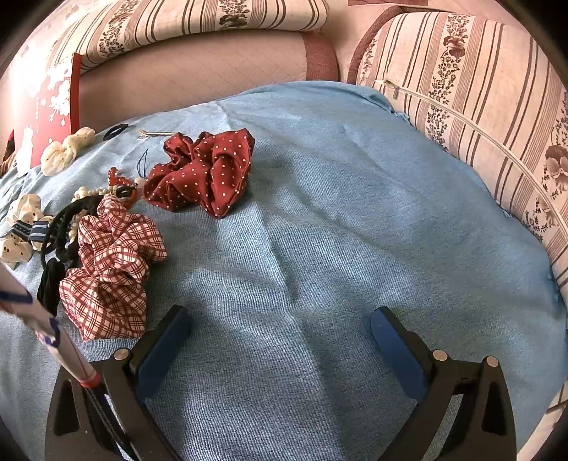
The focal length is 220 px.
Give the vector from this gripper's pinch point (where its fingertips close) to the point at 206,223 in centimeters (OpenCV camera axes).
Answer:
(-5.2, -5.1, 1.4)

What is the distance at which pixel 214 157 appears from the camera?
140 millimetres

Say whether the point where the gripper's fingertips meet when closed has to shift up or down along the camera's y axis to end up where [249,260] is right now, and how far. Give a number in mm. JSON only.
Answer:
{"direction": "up", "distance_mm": 27}

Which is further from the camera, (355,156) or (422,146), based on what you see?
(422,146)

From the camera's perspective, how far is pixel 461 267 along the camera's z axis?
0.118m

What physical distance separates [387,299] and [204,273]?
103 mm

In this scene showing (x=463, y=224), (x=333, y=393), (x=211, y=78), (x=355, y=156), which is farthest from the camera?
(x=211, y=78)

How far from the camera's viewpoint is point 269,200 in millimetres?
151

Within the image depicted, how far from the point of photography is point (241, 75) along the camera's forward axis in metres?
0.368

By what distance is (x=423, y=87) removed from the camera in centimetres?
26.6

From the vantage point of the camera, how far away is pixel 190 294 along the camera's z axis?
0.108 meters

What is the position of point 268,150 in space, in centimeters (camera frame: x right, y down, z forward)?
(-1.1, -8.6, 18.7)

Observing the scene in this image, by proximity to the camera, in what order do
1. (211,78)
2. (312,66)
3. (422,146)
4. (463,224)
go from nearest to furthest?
1. (463,224)
2. (422,146)
3. (211,78)
4. (312,66)

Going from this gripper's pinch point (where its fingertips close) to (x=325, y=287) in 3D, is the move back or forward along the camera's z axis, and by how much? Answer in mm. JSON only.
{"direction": "back", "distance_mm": 18}

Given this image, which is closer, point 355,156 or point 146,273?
point 146,273

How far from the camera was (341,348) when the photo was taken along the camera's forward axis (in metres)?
0.091

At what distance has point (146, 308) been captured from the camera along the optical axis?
0.097 m

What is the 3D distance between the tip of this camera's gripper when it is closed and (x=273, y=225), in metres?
0.049

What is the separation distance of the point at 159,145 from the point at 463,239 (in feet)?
1.096

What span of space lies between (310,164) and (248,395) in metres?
0.174

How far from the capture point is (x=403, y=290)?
10.9 centimetres

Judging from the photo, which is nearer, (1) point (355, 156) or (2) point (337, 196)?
(2) point (337, 196)

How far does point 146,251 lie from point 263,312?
0.232 ft

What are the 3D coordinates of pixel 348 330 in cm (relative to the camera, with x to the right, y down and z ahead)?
(3.3, 4.2, 9.6)

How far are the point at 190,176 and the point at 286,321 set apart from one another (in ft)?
0.365

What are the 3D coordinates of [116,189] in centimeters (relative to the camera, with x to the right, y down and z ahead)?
(-14.2, -4.7, 14.5)

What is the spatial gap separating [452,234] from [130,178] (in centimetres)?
29.9
